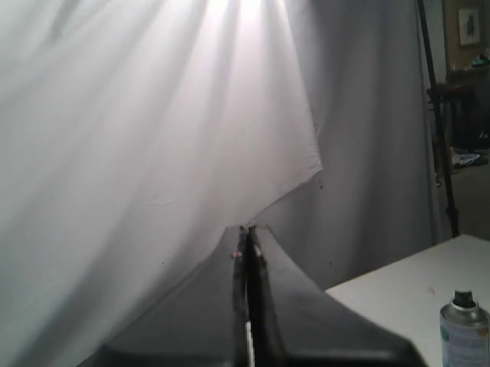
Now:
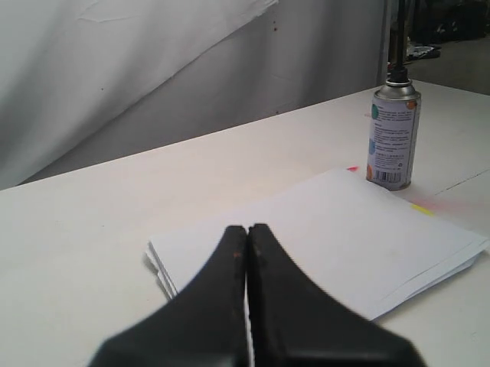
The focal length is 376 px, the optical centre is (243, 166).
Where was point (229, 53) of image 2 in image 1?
[279, 214]
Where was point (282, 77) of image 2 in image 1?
[333, 229]
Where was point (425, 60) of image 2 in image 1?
[474, 168]
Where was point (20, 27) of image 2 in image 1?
[96, 221]
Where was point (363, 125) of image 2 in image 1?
[428, 306]
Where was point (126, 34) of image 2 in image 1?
[187, 211]
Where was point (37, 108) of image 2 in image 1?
[104, 290]
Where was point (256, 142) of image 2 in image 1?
hidden
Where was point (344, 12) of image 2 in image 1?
[387, 163]
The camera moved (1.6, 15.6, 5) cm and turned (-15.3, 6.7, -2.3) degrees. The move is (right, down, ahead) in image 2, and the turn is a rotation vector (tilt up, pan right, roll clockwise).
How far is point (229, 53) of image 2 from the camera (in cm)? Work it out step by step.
In image 1: (279, 214)
Lens distortion: small
With the camera's turn undone = (279, 214) rotated by (15.3, -6.7, 2.3) degrees = (235, 113)
Shift in y = 113 − 53 = 60 px
Pixels from centre = 113 − 166 = -53 px
Depth = (focal length × move down − pixels from centre × move ahead) ÷ shift = (376 × 15.6 − (-53) × 5) ÷ 60 = (5865.6 − (-265)) ÷ 60 = 6130.6 ÷ 60 = 102.2 cm
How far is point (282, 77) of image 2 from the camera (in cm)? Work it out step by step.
In image 1: (333, 229)
Lens distortion: small
With the camera's turn undone = (333, 229) rotated by (15.3, -6.7, 2.3) degrees = (286, 130)
Shift in y = 130 − 77 = 53 px
Pixels from centre = 130 − 166 = -36 px
Depth = (focal length × move down − pixels from centre × move ahead) ÷ shift = (376 × 15.6 − (-36) × 5) ÷ 53 = (5865.6 − (-180)) ÷ 53 = 6045.6 ÷ 53 = 114.1 cm
